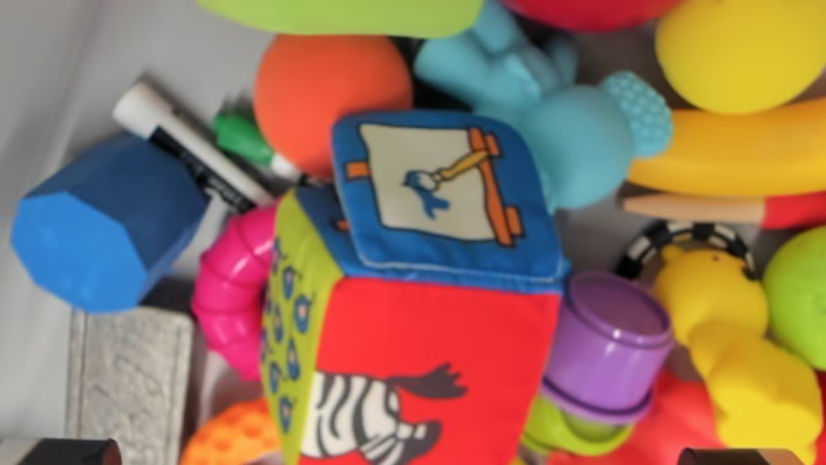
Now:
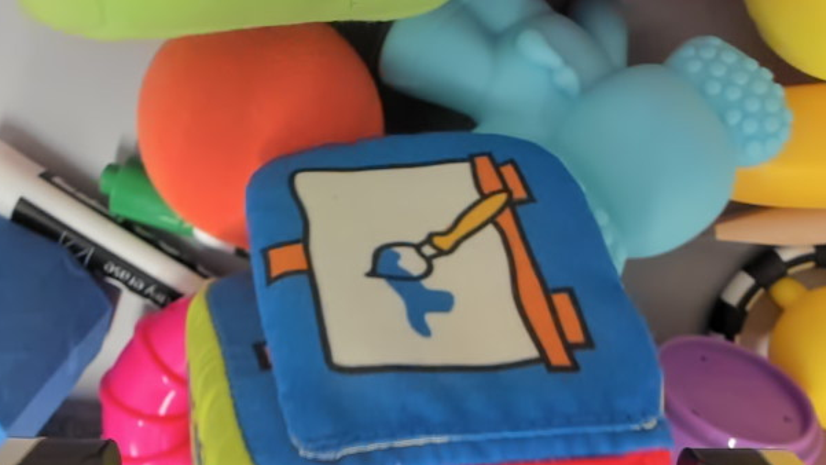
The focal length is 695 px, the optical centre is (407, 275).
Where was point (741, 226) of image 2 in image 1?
[643, 202]
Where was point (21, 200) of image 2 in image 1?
[158, 127]
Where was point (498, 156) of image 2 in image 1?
[484, 129]
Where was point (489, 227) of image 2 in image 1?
[475, 169]
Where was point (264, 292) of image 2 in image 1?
[343, 185]
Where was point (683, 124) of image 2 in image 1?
[600, 124]
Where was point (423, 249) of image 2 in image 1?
[435, 176]
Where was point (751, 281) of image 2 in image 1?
[647, 243]
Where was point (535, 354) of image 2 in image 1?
[492, 237]
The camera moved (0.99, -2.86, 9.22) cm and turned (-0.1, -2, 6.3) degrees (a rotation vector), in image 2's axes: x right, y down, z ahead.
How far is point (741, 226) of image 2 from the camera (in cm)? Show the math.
In image 1: (643, 202)
Lens distortion: small
With the camera's turn undone = (643, 202) rotated by (0.1, 2, -6.3) degrees = (661, 173)
Shift in x = 661 − 741 = -80 px
Pixels from centre = 661 − 407 = 254 px
Depth = (focal length × move right − pixels from centre × move ahead) ÷ shift = (695 × 0.99 − 254 × 9.22) ÷ (-80) = (688.05 − 2341.88) ÷ (-80) = -1653.83 ÷ (-80) = 20.7 cm
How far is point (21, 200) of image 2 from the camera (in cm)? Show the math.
In image 1: (158, 127)
Lens distortion: small
With the camera's turn undone = (158, 127) rotated by (0.1, 2, -6.3) degrees = (170, 154)
Shift in x = 170 − 21 = 149 px
Pixels from centre = 170 − 407 = -237 px
Depth = (focal length × move right − pixels from centre × move ahead) ÷ shift = (695 × 0.99 − (-237) × 9.22) ÷ 149 = (688.05 − (-2185.14)) ÷ 149 = 2873.19 ÷ 149 = 19.3 cm
